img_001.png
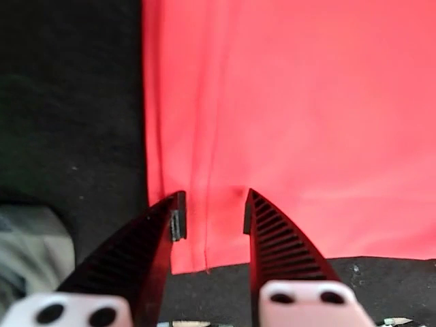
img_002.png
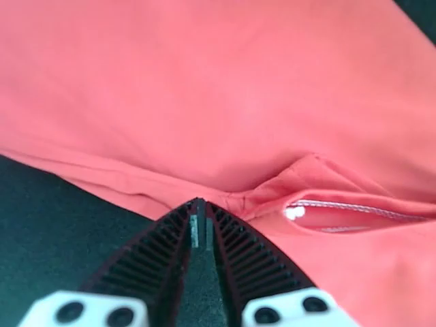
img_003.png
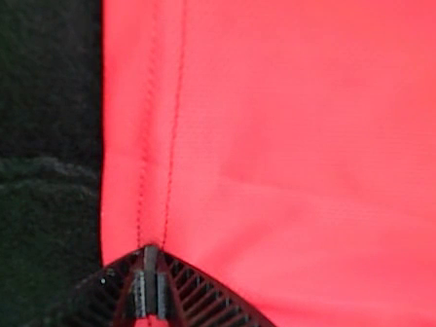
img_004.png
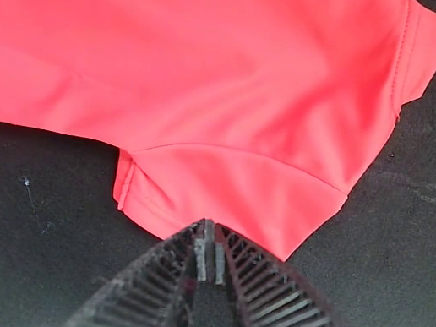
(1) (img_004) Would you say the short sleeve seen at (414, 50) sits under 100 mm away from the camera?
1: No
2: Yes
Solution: 1: No
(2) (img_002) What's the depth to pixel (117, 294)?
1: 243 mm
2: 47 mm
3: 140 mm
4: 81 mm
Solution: 4: 81 mm
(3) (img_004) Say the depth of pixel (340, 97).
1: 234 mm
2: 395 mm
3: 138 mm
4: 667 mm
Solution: 1: 234 mm
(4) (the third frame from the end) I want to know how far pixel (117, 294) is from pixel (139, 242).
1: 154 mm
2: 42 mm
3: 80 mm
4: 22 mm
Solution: 4: 22 mm
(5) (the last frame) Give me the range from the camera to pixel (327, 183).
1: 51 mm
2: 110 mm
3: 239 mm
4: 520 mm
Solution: 3: 239 mm
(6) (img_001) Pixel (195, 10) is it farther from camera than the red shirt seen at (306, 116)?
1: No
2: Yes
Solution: 1: No
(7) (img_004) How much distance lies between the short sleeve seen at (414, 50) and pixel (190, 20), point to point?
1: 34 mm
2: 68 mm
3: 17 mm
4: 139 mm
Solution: 4: 139 mm
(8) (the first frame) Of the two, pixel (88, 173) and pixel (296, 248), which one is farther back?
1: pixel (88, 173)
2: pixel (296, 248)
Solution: 1: pixel (88, 173)
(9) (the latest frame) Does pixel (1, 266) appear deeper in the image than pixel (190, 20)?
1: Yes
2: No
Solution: 1: Yes
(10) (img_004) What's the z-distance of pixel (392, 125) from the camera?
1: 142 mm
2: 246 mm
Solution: 2: 246 mm
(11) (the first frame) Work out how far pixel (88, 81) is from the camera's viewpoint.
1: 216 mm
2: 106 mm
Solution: 2: 106 mm
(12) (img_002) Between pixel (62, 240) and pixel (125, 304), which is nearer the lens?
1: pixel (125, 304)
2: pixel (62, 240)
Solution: 1: pixel (125, 304)
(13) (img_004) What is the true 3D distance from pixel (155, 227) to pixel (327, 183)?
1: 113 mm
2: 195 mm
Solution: 1: 113 mm
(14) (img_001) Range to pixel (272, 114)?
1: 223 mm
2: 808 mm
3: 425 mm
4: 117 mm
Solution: 4: 117 mm
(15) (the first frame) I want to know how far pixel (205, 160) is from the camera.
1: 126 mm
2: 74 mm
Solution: 1: 126 mm
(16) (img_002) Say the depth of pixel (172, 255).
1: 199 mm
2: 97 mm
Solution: 2: 97 mm
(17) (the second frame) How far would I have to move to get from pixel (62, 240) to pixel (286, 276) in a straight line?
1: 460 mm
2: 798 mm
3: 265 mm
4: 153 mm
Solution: 4: 153 mm
